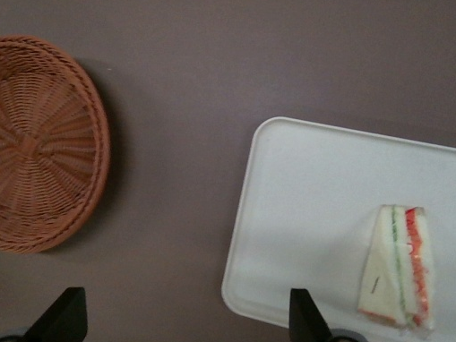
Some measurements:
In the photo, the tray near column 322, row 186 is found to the right of the gripper.
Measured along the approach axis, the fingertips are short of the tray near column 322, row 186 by 279mm.
